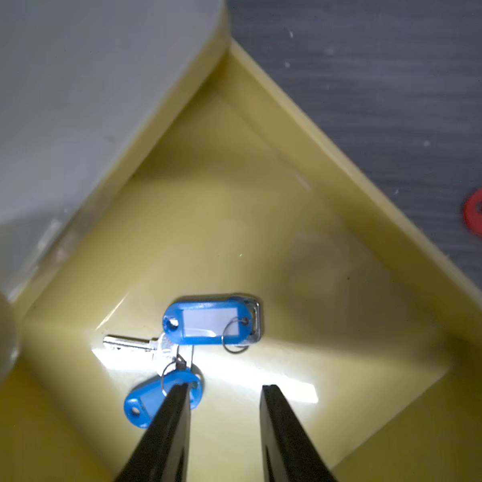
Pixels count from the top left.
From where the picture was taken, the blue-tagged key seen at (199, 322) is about 14.5 centimeters away.
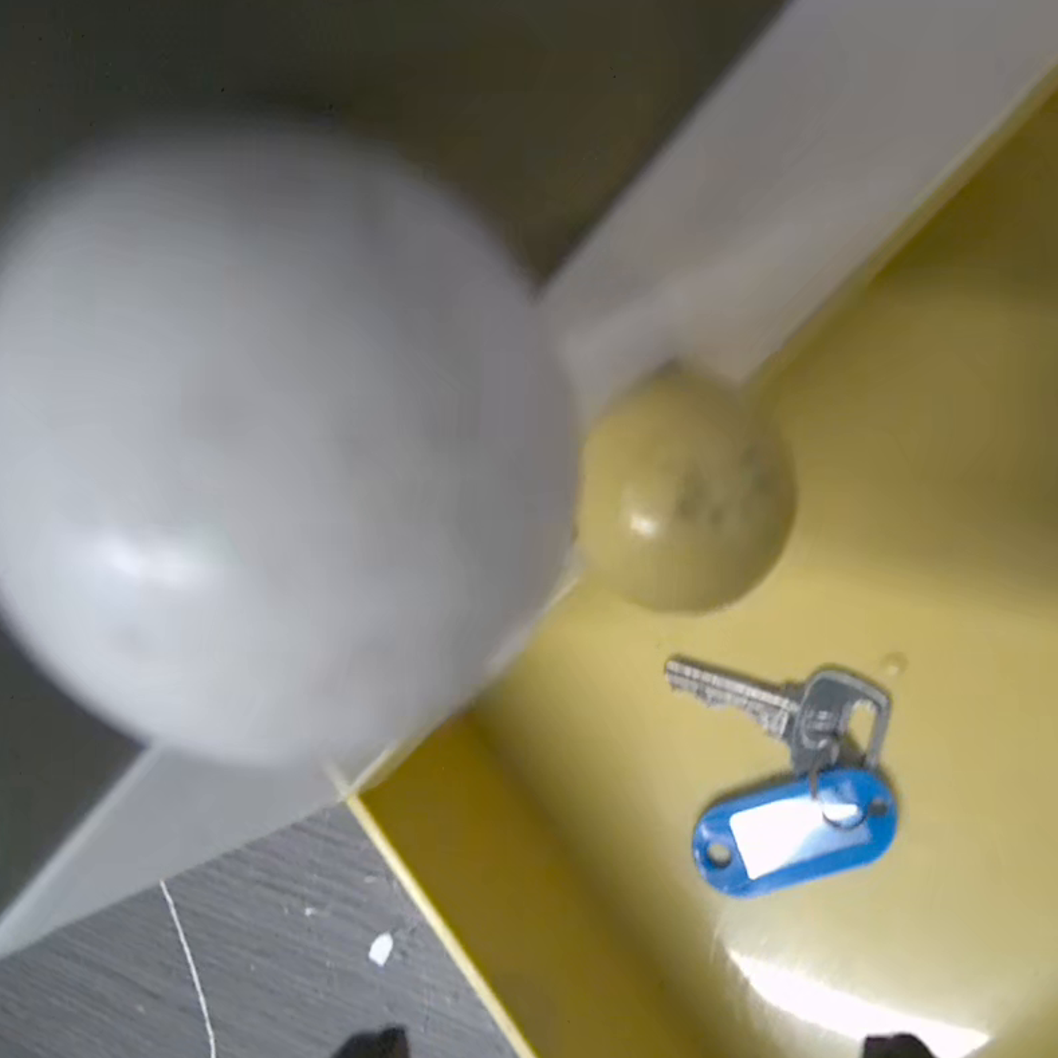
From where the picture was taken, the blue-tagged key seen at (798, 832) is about 21.4 centimeters away.
